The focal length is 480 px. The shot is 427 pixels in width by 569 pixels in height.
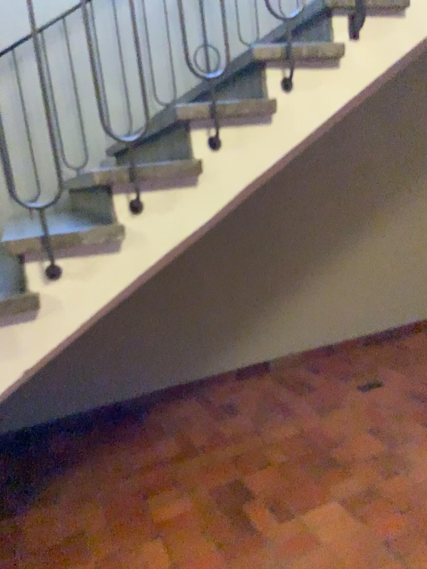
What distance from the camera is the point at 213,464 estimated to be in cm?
269

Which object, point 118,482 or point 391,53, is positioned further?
point 118,482

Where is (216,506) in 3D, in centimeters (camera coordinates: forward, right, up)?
(235, 2, -112)

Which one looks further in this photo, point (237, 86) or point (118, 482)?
point (118, 482)

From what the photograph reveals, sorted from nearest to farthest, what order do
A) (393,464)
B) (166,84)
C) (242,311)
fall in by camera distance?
1. (393,464)
2. (166,84)
3. (242,311)

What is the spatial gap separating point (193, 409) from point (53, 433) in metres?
0.95

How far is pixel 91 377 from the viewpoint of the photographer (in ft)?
11.0

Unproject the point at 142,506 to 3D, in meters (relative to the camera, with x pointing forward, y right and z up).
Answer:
(2.41, -0.35, -1.15)

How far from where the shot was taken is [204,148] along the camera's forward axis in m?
1.63

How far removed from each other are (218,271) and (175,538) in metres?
1.88

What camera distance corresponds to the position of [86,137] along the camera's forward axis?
3.07 m

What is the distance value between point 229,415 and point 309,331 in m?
1.12

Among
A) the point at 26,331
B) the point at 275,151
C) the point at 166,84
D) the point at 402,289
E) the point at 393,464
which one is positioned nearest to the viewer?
the point at 26,331

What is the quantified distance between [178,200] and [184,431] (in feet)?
6.35

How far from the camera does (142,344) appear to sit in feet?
11.3

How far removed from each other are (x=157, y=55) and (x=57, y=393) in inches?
92.5

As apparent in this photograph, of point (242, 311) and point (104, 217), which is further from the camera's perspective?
point (242, 311)

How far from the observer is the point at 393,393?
3242 mm

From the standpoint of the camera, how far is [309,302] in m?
3.91

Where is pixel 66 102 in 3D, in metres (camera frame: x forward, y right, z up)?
(2.98, -0.91, 1.10)

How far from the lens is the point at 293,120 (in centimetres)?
171

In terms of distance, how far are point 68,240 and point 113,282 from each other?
0.64 feet

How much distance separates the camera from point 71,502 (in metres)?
2.51
